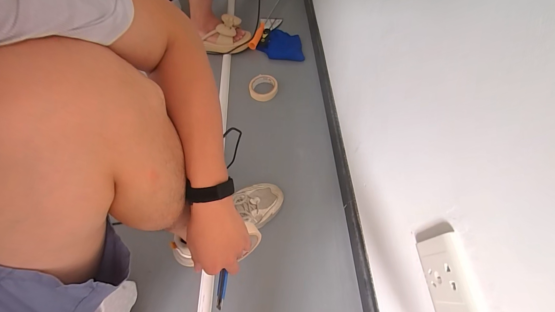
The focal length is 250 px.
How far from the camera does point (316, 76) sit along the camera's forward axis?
3.078ft

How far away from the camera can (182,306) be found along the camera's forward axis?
1.912 ft

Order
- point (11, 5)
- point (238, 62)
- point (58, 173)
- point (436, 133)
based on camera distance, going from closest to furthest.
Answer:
point (11, 5)
point (58, 173)
point (436, 133)
point (238, 62)

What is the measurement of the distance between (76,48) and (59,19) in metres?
0.020

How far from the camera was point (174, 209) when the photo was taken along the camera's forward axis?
332 mm

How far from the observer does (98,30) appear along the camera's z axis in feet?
0.664

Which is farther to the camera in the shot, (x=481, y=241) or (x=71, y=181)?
(x=481, y=241)

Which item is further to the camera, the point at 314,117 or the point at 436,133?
the point at 314,117

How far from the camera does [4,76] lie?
0.157m

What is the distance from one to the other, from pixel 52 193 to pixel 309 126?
88.8 cm

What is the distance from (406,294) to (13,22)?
608 millimetres

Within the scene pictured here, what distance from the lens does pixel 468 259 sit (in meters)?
0.253

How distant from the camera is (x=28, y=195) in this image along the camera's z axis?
0.192 metres

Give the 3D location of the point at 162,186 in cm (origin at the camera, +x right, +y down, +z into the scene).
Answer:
(-12.9, 3.4, 28.2)

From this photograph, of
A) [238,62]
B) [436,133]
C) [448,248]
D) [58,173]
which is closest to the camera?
[58,173]

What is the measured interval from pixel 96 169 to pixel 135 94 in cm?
7.2

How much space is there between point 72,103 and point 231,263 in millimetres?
309

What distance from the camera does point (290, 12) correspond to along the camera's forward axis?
1.054m

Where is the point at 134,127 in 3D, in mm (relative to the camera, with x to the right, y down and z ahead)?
(-129, -26, 227)

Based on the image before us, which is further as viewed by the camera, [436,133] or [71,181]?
[436,133]

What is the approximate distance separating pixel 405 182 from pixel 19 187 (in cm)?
55.1

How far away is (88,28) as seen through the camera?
195 mm

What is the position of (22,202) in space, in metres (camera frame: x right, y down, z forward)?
(-0.196, 0.036, 0.193)
